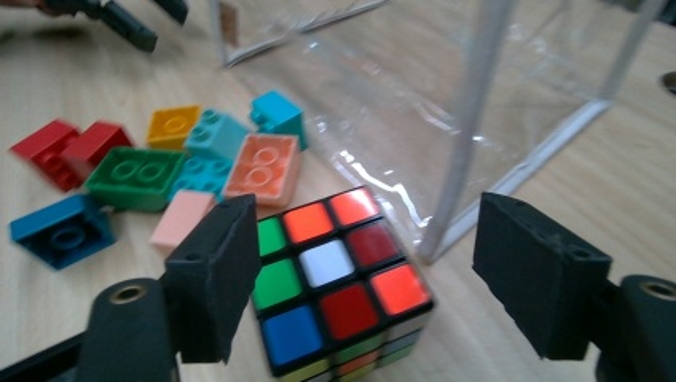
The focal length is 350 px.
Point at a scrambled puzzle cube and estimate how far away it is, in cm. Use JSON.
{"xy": [343, 304], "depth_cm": 11.7}
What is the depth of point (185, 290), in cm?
6.4
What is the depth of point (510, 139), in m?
0.238
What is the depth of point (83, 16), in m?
0.377
